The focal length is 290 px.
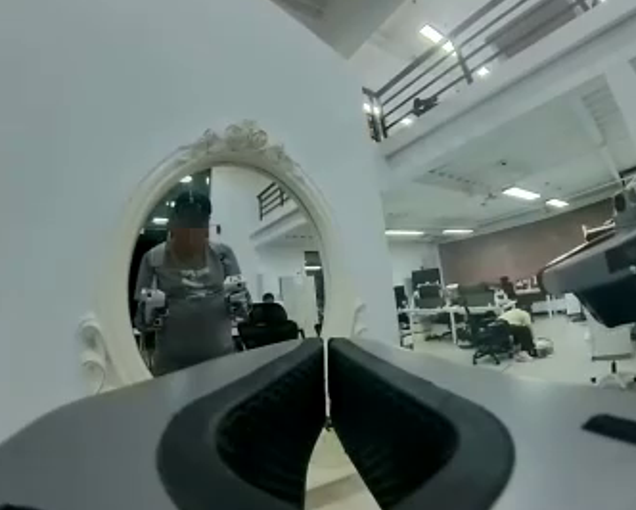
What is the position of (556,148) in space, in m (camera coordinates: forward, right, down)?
(2.879, 3.089, -1.247)

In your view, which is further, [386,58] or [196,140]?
[386,58]

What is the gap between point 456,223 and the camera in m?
5.16

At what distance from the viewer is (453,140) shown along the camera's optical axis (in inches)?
102.76

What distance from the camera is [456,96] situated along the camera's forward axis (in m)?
2.41

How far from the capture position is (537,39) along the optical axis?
1813 mm

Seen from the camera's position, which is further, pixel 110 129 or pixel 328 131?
pixel 328 131

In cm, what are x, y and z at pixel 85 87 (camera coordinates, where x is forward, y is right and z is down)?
(46.0, -51.3, -33.6)

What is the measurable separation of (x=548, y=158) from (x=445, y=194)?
162.9 centimetres

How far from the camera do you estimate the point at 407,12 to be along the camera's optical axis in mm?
3749

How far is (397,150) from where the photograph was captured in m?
3.22

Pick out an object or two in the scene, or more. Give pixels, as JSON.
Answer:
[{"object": "mirror", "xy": [223, 252]}]

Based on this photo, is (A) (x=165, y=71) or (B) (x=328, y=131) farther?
(B) (x=328, y=131)

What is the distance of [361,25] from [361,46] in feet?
1.39

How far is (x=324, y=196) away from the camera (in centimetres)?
73.5

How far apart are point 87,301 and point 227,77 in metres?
0.61

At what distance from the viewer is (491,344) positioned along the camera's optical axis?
4347mm

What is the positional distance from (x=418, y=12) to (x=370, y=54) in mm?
1229
